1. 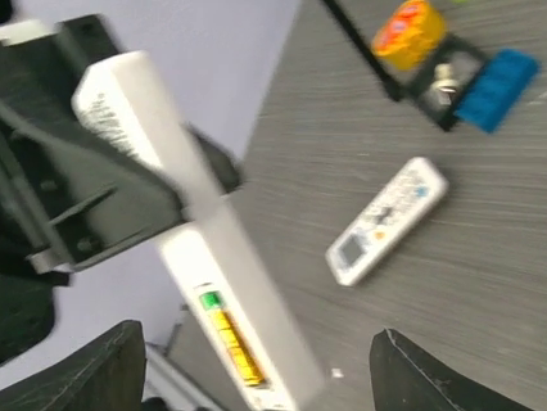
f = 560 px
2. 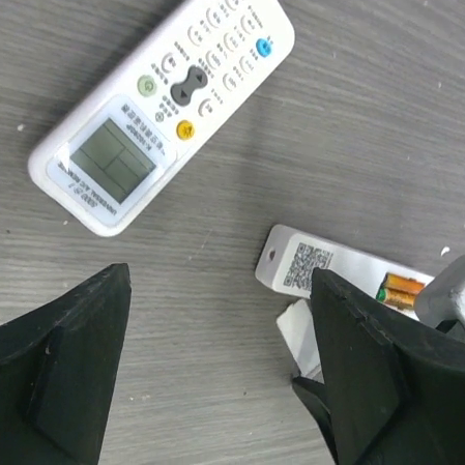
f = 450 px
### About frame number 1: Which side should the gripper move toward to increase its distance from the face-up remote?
Left

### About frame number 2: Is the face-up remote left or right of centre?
Left

